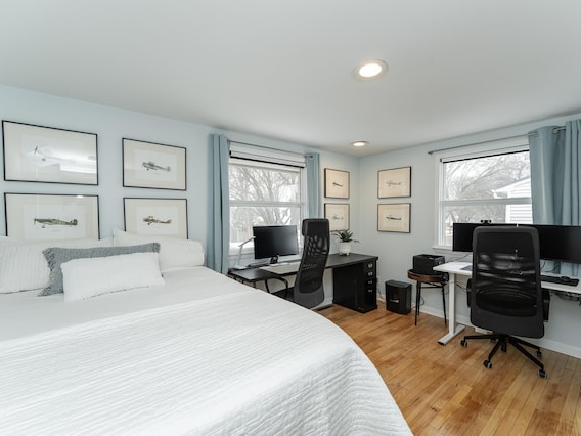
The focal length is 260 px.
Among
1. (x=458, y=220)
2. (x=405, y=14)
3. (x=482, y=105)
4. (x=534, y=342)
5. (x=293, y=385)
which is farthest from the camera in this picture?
(x=458, y=220)

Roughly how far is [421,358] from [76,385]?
2597mm

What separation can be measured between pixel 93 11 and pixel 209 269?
189 centimetres

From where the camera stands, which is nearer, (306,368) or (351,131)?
(306,368)

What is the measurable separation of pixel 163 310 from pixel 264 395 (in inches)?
33.8

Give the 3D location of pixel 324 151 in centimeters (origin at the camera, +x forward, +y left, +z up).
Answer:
(392, -53, 99)

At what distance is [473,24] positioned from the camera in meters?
1.26

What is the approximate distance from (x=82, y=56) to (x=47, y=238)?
4.54ft

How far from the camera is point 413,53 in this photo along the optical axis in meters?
1.51

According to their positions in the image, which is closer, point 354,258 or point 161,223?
point 161,223

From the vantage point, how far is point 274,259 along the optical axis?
3206mm

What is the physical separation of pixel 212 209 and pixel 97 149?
3.56 ft

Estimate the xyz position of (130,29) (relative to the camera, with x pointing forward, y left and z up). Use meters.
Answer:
(1.36, 0.81, 0.96)

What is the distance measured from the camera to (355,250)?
4.36 meters

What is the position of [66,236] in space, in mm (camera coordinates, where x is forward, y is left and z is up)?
(2174, 1785, -152)

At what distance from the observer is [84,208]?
2.24 meters

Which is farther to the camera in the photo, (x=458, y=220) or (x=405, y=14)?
(x=458, y=220)

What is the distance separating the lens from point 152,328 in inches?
49.3

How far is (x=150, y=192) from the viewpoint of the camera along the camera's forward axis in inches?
101

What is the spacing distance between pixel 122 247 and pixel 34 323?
86 centimetres

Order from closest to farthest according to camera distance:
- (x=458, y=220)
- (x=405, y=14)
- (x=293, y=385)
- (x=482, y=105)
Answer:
(x=293, y=385), (x=405, y=14), (x=482, y=105), (x=458, y=220)

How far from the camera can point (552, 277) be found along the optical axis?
2.26 metres

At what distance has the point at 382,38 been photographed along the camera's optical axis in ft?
4.54
